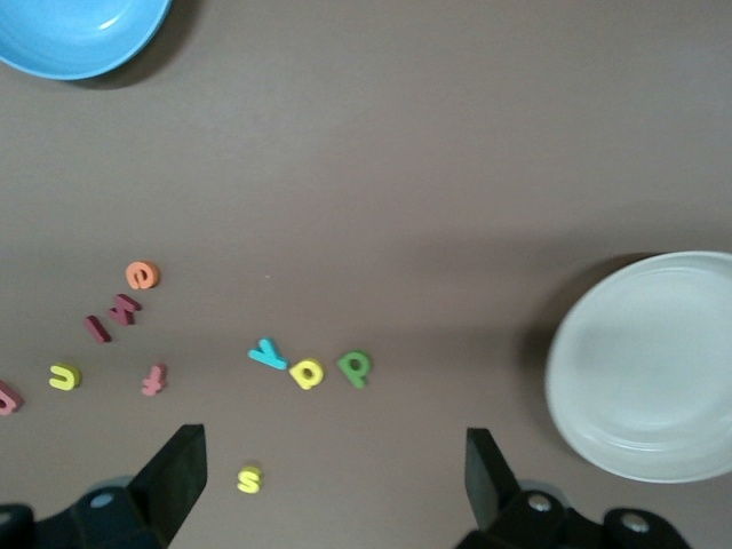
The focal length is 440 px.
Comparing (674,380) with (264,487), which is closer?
(674,380)

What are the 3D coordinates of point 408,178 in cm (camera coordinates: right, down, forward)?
(3.2, -7.9, 35.7)

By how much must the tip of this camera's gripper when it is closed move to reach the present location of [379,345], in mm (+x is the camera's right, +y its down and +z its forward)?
(20, 2, 230)

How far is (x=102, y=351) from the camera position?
1.393ft

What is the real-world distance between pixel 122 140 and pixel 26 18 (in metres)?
0.112

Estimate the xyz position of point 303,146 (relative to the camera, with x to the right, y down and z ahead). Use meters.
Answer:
(-0.053, -0.105, 0.360)

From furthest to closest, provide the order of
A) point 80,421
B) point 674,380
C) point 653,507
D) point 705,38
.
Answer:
point 80,421
point 653,507
point 674,380
point 705,38

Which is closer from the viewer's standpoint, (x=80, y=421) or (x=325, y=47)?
(x=325, y=47)

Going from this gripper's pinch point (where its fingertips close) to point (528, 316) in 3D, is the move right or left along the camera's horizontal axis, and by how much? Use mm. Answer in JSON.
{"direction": "right", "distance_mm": 146}

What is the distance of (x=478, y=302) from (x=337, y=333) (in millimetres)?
125

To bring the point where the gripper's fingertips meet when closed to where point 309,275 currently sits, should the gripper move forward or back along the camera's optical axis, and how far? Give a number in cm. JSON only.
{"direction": "forward", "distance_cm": 22.1}

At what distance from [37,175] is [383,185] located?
309 mm

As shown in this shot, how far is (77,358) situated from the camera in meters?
0.429

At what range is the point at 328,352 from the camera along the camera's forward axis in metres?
0.400

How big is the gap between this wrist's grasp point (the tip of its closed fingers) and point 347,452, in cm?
28.1

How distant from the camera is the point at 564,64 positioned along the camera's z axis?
327mm

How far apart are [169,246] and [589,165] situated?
35.7cm

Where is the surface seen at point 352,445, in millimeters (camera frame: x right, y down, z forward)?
(-15, 161, 420)

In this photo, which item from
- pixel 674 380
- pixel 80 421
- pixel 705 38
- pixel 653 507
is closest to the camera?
pixel 705 38

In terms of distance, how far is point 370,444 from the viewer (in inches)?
16.45

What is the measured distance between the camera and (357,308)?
1.270 feet

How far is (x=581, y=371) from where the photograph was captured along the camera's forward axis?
1.222 feet

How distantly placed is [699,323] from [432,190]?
241 millimetres

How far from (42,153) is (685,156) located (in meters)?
0.529

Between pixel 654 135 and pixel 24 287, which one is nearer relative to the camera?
pixel 654 135

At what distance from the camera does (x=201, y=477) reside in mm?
146

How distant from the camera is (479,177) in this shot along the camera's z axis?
351mm
